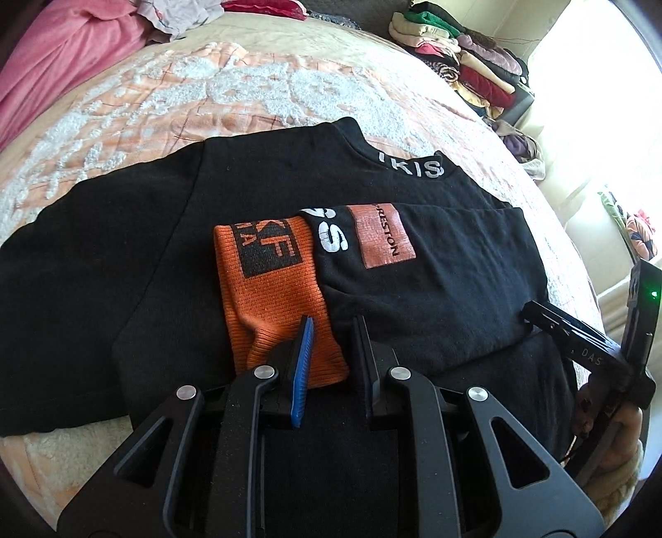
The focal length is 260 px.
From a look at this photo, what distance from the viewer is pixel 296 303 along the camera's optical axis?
12.1cm

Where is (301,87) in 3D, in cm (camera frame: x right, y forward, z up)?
(-3.9, 28.5, 23.8)

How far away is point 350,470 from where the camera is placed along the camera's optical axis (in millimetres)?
88

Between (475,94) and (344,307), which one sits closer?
(344,307)

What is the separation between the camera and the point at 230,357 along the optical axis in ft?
0.329

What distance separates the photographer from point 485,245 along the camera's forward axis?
217 mm

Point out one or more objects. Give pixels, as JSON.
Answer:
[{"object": "bedspread", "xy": [136, 108]}]

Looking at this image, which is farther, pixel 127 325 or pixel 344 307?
pixel 344 307

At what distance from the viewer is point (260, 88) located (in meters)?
0.256

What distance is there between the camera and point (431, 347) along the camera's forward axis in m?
0.138

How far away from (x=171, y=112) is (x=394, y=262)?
0.841 ft

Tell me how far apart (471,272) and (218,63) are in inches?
16.76

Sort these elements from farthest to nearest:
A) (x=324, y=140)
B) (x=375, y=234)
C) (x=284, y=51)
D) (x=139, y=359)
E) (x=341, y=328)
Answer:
(x=284, y=51) > (x=324, y=140) > (x=375, y=234) > (x=341, y=328) > (x=139, y=359)

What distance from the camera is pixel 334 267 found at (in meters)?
0.141

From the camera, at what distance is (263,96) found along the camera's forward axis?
0.245 m

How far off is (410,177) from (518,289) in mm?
157

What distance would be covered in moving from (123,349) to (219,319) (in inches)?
1.91

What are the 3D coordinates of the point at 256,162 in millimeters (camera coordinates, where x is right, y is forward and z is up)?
(-50, 157, 68)
